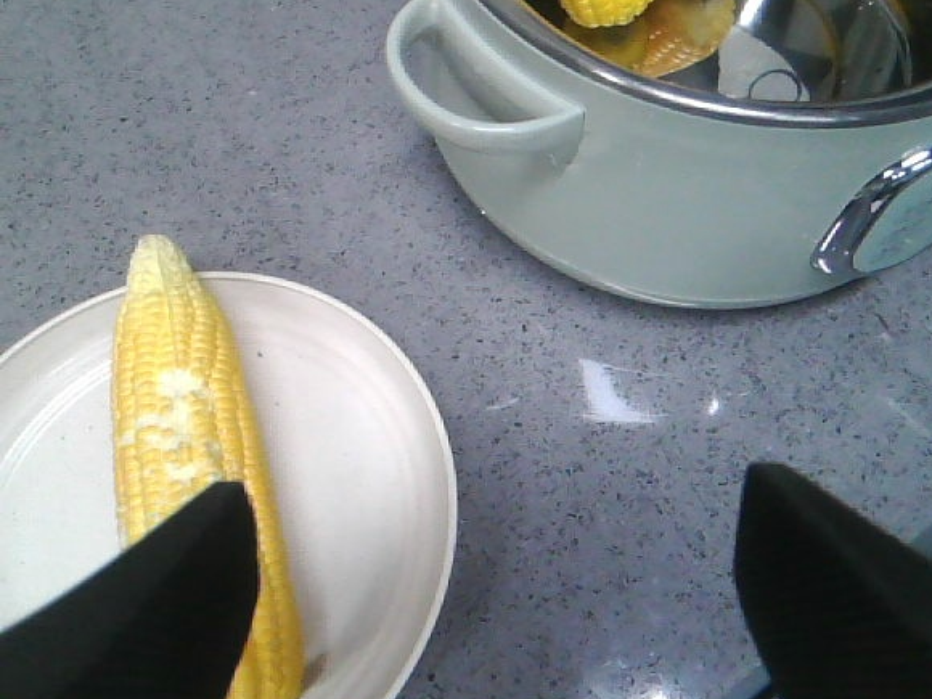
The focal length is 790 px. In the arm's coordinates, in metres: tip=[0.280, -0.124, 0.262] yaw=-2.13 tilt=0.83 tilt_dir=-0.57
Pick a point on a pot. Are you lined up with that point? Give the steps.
Pot: pixel (773, 172)
Where the gripper would land if it went straight down: (475, 630)
Offset right in the picture ~ 0.089 m
Offset up in the picture ~ 0.127 m
Picture right, in the arm's axes = (cos(yaw), sin(yaw)) = (cos(-2.13), sin(-2.13)) = (-0.531, -0.848)
Picture up, in the arm's axes = (-sin(yaw), cos(yaw)) = (0.848, -0.531)
Move = offset right * picture right + offset up * picture up = 0.089 * (-0.531, -0.848) + 0.127 * (0.848, -0.531) = (0.060, -0.143) m
New position = tip + move = (0.280, -0.124) + (0.060, -0.143) = (0.340, -0.267) m
Length of the move = sqrt(0.060**2 + (-0.143)**2) = 0.155 m
Lined up (within 0.02 m)? 0.155 >= 0.02, so no
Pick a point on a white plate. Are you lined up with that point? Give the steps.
White plate: pixel (355, 437)
Where the gripper would land if it went straight down: (475, 630)
Offset right in the picture ~ -0.050 m
Offset up in the picture ~ 0.070 m
Picture right, in the arm's axes = (cos(yaw), sin(yaw)) = (cos(-2.13), sin(-2.13)) = (-0.531, -0.848)
Picture up, in the arm's axes = (-sin(yaw), cos(yaw)) = (0.848, -0.531)
Move = offset right * picture right + offset up * picture up = -0.050 * (-0.531, -0.848) + 0.070 * (0.848, -0.531) = (0.086, 0.005) m
New position = tip + move = (0.280, -0.124) + (0.086, 0.005) = (0.366, -0.119) m
Length of the move = sqrt(0.086**2 + 0.005**2) = 0.086 m
Lined up (within 0.02 m)? 0.086 >= 0.02, so no
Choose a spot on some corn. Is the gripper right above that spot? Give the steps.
Corn: pixel (187, 434)
Where the gripper would land if it went straight down: (475, 630)
Offset right in the picture ~ -0.101 m
Offset up in the picture ~ 0.057 m
Picture right, in the arm's axes = (cos(yaw), sin(yaw)) = (cos(-2.13), sin(-2.13)) = (-0.531, -0.848)
Picture up, in the arm's axes = (-sin(yaw), cos(yaw)) = (0.848, -0.531)
Move = offset right * picture right + offset up * picture up = -0.101 * (-0.531, -0.848) + 0.057 * (0.848, -0.531) = (0.102, 0.055) m
New position = tip + move = (0.280, -0.124) + (0.102, 0.055) = (0.382, -0.069) m
Length of the move = sqrt(0.102**2 + 0.055**2) = 0.116 m
Lined up (within 0.02 m)? 0.116 >= 0.02, so no
